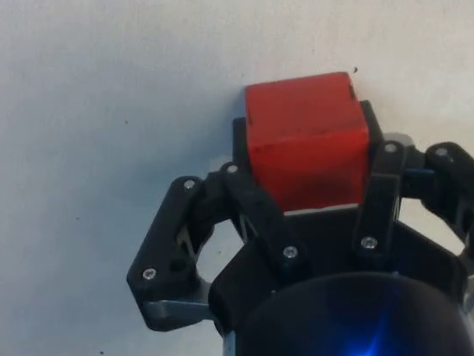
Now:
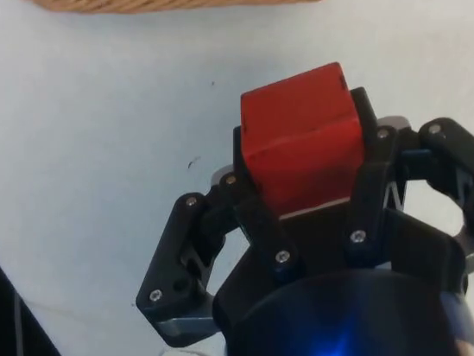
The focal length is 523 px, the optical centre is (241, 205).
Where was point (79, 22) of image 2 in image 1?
out of view
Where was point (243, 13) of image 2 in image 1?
out of view
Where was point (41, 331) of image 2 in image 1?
out of view
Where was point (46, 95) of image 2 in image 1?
[80, 35]
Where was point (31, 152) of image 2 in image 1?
[21, 122]
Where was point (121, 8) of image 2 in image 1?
out of view
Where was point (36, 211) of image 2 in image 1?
out of view
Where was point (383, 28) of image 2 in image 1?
out of view
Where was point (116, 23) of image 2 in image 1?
out of view
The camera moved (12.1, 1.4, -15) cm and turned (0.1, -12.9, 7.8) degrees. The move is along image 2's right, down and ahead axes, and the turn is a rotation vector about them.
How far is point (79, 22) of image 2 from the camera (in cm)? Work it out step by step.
In image 1: out of view, so can't triangulate
Estimated depth ≈ 35.9 cm
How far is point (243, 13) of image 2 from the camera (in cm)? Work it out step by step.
In image 1: out of view, so can't triangulate
Estimated depth ≈ 34.5 cm
